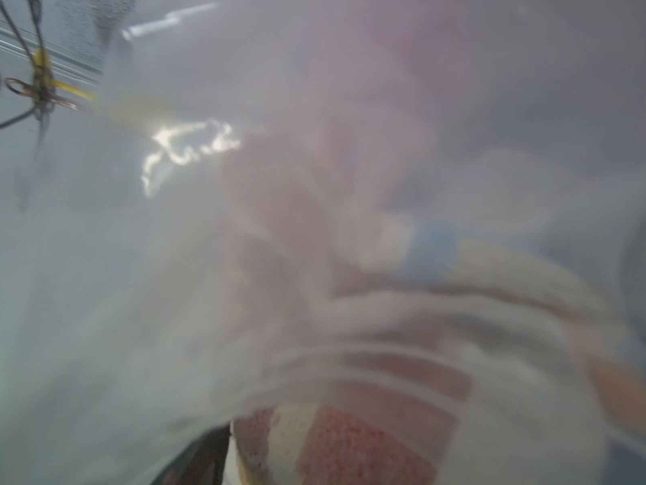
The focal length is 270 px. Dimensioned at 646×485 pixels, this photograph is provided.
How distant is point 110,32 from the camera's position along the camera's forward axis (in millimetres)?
434

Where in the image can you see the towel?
(343, 441)

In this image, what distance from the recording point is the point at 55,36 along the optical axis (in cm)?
44.0

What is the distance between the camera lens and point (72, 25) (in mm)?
422

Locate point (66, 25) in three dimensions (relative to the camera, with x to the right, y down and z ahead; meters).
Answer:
(-0.388, -0.305, 0.422)

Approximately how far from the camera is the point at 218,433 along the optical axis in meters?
0.076

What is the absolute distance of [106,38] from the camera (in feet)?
1.451

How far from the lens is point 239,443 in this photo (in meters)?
0.080

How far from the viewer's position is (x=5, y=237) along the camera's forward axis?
471mm

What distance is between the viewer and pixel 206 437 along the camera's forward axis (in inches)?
2.89
